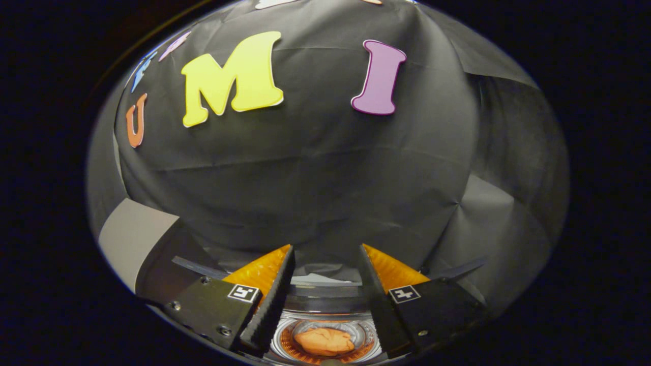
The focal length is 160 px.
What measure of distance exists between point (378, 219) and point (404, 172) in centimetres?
23.1

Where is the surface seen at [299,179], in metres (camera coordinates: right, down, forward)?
(-0.096, -0.019, 0.503)

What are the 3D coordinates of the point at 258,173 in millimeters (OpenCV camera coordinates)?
(-222, -41, 475)

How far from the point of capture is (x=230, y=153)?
16.78 inches

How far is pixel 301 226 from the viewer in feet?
2.02

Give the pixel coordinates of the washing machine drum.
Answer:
[359,330]

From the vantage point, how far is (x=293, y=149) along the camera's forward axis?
44.8 cm

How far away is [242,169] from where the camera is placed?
0.46 metres

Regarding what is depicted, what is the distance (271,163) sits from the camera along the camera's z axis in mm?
463

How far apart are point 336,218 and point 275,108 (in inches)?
18.79

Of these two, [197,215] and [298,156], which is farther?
[197,215]

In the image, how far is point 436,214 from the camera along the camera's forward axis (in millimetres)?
474

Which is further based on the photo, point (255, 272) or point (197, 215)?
point (197, 215)

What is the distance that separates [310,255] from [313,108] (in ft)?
2.36

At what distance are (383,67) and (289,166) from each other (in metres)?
0.45

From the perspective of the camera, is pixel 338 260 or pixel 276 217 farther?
pixel 338 260

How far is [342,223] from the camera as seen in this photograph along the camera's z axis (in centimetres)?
62.3

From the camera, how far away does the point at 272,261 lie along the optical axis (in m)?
0.11
